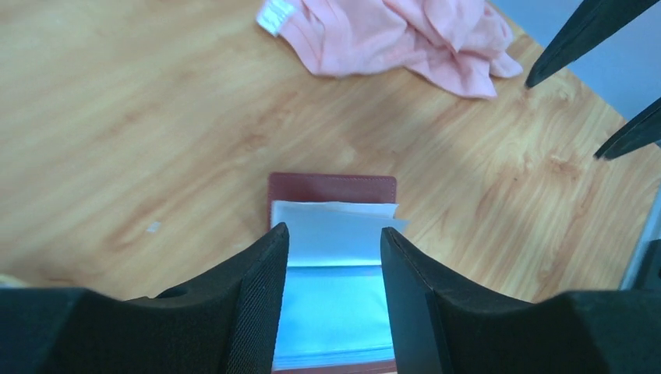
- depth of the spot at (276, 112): 32.4 centimetres.
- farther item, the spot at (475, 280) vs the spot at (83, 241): The spot at (475, 280).
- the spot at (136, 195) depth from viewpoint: 26.4 centimetres.
